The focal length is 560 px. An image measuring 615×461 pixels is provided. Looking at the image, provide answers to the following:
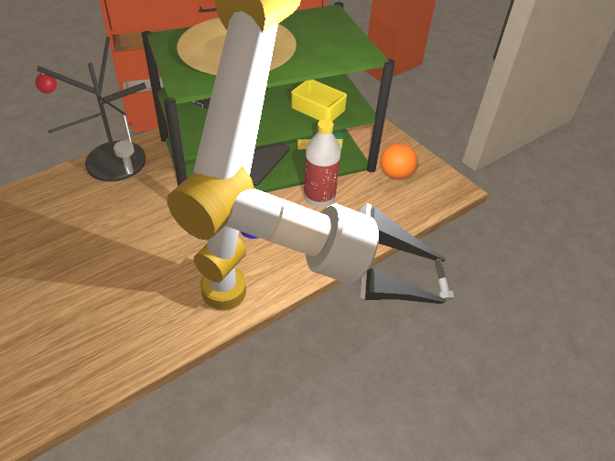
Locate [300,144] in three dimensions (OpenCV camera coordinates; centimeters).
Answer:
(-1.6, -20.0, 129.5)

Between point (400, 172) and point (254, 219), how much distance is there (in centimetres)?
70.3

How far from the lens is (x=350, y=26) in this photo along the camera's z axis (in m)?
1.18

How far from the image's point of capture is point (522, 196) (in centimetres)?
231.5

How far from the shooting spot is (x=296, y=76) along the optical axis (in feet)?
3.41

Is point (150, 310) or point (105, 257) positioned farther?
point (105, 257)

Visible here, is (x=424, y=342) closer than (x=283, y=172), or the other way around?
(x=283, y=172)

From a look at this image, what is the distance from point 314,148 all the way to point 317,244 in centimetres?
52.3

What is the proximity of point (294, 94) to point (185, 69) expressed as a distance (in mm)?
239

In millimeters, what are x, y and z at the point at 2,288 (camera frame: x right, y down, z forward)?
(-570, 108, 1011)

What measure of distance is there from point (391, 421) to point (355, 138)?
2.725 ft

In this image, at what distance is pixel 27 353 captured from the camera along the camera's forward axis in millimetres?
923

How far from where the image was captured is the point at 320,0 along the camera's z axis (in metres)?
2.31

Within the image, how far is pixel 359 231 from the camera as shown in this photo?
1.985ft

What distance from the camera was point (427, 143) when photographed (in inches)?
99.44

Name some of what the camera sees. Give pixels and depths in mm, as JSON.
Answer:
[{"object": "bolt", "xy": [124, 152], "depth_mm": 1091}, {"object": "tray", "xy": [320, 97], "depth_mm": 1218}, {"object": "bottle", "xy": [321, 166], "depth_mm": 1112}, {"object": "ball", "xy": [46, 83], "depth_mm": 1118}]

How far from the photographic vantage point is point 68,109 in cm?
259.6

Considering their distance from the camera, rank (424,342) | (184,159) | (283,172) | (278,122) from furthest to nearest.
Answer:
(424,342)
(283,172)
(278,122)
(184,159)
